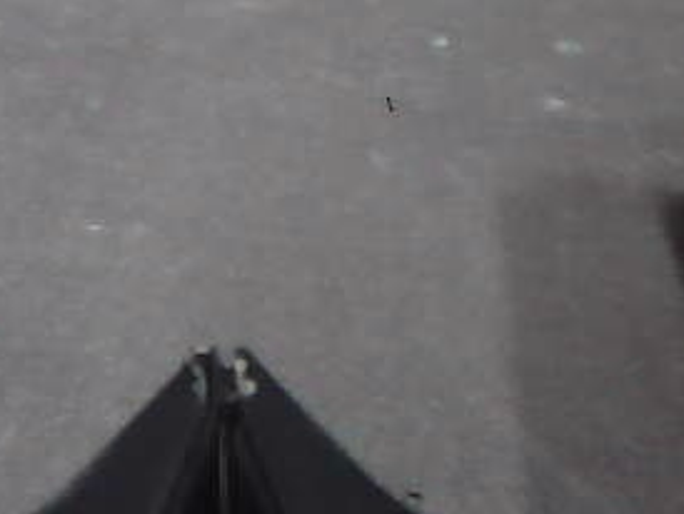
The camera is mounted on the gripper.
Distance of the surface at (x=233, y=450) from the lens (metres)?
0.111
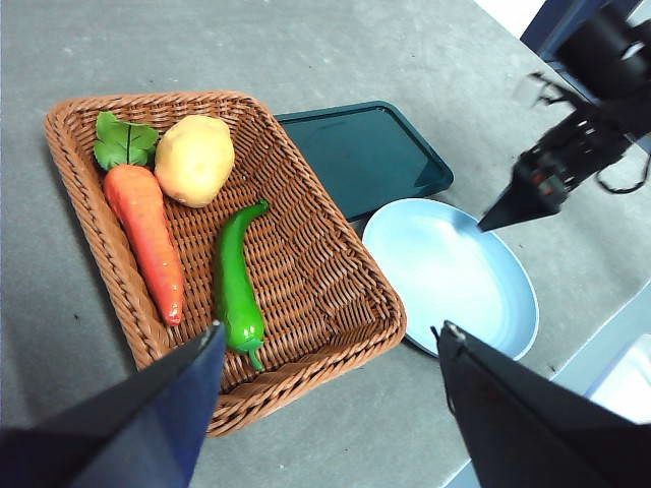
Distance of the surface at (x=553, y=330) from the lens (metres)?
0.505
